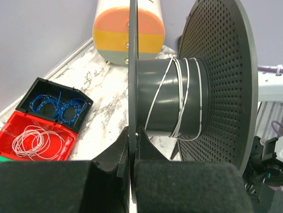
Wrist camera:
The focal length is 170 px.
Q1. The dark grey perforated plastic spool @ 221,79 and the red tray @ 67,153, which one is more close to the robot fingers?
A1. The dark grey perforated plastic spool

